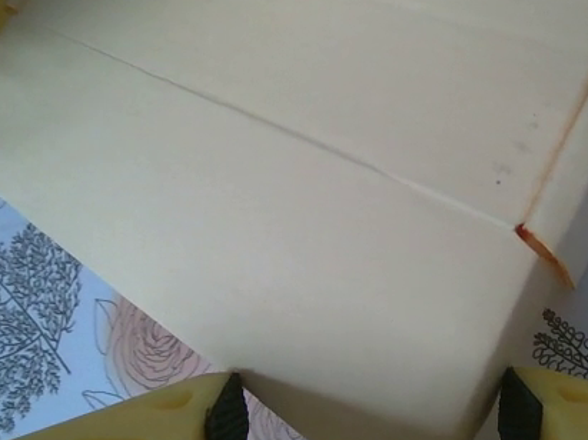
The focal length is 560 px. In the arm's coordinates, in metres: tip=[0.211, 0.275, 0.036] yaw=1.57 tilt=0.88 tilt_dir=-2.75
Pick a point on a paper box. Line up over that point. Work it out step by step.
Paper box: at (288, 99)
Spot straight below the gripper: (374, 396)
Offset right in the image ≈ -0.008 m
Offset up in the image ≈ 0.050 m
Image right, in the arm's axes = (cos(yaw), sin(yaw)) = (cos(1.57), sin(1.57)) = (0.001, 1.000)
Image up, in the arm's axes = (-sin(yaw), cos(yaw)) = (-1.000, 0.001)
Move = offset right · image right + offset up · image up = -0.008 · (0.001, 1.000) + 0.050 · (-1.000, 0.001) = (-0.050, -0.008) m
Goal = tip + move = (0.211, 0.275) + (-0.050, -0.008) = (0.161, 0.267) m
Distance to move = √((-0.050)² + (-0.008)²) = 0.051 m
Lined up before the move (within 0.02 m)? 0.051 ≥ 0.02, so no
